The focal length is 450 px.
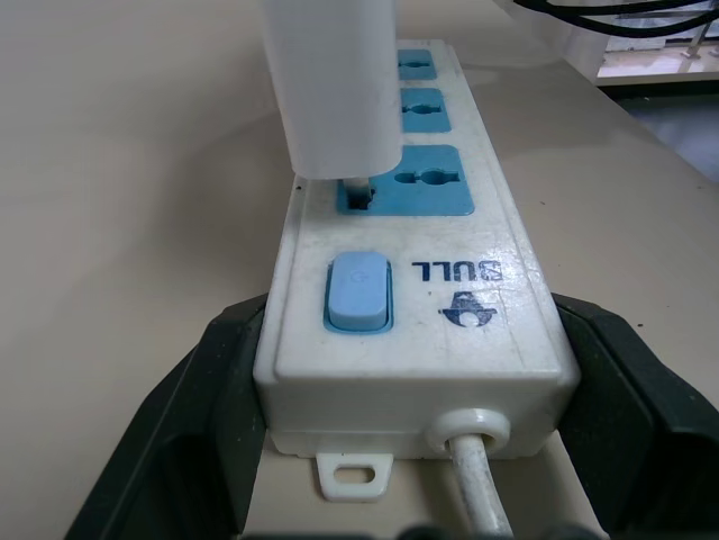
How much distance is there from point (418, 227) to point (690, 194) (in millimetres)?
132

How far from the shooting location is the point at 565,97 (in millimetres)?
228

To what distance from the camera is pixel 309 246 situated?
0.315ft

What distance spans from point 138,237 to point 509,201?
0.118 m

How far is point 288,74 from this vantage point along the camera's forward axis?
0.234 ft

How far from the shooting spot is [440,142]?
0.128 metres

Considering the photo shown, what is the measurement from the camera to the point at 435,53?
186 mm

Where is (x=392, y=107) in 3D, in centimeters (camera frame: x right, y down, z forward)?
(0.6, -3.1, 8.2)

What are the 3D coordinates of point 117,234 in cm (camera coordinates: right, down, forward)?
(-8.2, -1.3, 14.9)

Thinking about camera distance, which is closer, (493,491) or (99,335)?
(493,491)

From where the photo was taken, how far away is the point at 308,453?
0.093 metres

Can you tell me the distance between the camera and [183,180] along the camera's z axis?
17.3 centimetres

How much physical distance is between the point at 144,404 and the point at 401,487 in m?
0.055

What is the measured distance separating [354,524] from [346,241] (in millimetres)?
58

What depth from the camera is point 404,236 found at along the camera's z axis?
0.098 meters

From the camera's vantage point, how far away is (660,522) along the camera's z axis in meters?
0.064

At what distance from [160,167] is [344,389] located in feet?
0.478

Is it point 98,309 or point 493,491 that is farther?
point 98,309

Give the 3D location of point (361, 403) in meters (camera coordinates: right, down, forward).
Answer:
(0.000, 0.023, 0.079)

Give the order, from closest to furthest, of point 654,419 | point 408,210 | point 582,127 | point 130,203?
point 654,419 → point 408,210 → point 130,203 → point 582,127

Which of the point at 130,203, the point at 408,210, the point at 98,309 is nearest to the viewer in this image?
the point at 408,210
